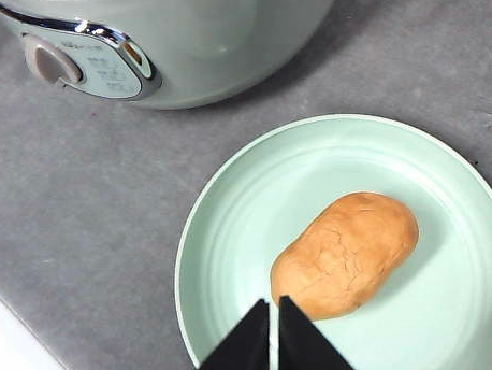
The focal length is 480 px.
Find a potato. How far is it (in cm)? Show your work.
Position in the image: (362, 237)
Opposite edges: (310, 223), (376, 289)
Size in the image = √((376 − 310)² + (289 − 223)²) = 93 px
Real size ≈ 5.0 cm
Depth = focal length × real size / size in the image = 480 × 5.0 / 93 = 25.8 cm
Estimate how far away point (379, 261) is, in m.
0.256
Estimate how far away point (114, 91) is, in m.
0.314
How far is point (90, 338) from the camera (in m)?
0.330
